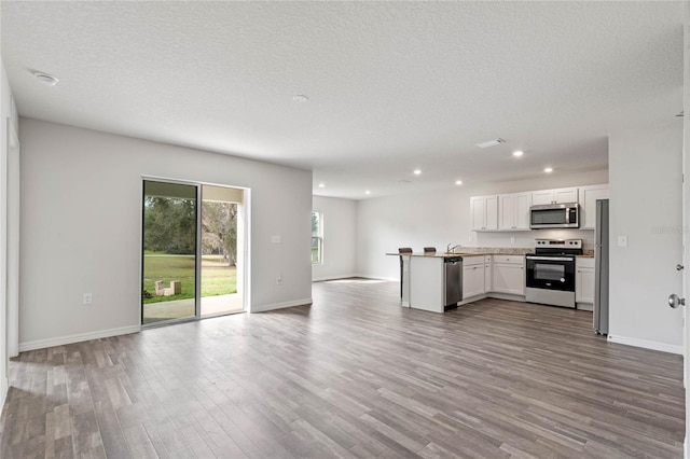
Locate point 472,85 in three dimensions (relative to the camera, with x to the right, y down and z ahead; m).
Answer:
(1.07, -1.20, 2.83)

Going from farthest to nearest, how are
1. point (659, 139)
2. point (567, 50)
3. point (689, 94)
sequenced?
point (659, 139) > point (567, 50) > point (689, 94)

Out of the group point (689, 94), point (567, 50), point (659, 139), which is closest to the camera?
point (689, 94)

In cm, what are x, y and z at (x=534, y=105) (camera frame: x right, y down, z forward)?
(180, -119, 323)

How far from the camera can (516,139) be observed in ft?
14.2

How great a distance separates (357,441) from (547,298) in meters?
5.45

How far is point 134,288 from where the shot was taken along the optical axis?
434 centimetres

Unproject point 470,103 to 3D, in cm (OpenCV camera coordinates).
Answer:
(119, -119, 322)

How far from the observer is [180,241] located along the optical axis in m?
4.80

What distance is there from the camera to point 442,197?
28.6ft

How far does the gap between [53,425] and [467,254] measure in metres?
5.81

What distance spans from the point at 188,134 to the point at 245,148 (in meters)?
0.82

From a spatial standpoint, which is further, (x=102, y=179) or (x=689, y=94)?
(x=102, y=179)

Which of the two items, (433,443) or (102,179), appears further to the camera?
(102,179)

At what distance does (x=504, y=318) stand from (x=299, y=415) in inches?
155

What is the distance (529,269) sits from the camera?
6.39m

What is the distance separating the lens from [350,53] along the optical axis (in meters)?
2.34

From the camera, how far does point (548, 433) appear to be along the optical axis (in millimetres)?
2080

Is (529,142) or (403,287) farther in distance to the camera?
(403,287)

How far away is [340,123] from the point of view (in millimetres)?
3764

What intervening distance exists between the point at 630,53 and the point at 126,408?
14.1 feet

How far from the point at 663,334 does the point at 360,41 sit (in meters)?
4.36

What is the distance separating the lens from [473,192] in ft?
26.3
